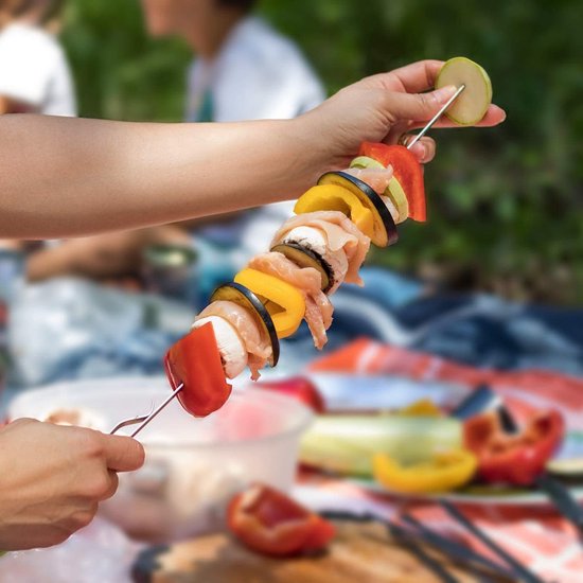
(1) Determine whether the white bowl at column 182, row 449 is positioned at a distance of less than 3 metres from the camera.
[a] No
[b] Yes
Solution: b
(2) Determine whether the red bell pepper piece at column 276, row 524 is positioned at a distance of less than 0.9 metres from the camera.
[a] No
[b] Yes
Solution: a
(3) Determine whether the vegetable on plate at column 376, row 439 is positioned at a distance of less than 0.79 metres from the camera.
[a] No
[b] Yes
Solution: a
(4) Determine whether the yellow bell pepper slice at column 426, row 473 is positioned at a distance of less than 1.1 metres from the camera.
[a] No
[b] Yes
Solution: a
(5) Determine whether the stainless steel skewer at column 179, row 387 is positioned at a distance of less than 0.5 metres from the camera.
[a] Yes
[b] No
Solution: b
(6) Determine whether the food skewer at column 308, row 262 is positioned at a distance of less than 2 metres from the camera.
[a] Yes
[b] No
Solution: a
